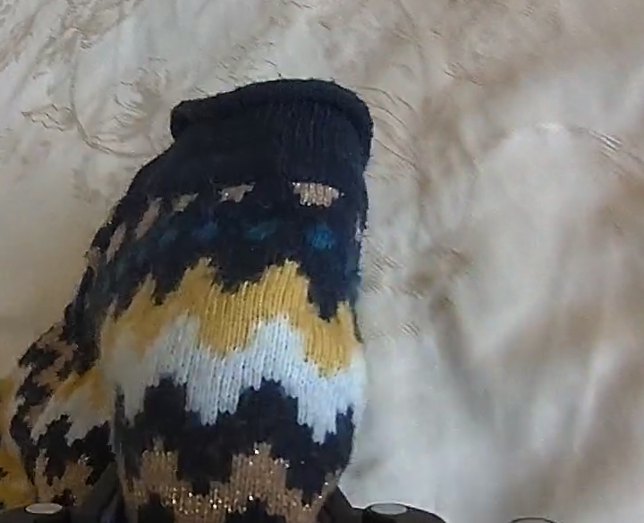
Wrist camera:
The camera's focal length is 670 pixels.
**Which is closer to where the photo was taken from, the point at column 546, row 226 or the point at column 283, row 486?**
point at column 283, row 486

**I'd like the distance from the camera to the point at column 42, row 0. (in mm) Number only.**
404

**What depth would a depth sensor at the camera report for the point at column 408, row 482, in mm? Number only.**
179

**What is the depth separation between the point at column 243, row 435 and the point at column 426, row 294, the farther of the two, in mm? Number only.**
93

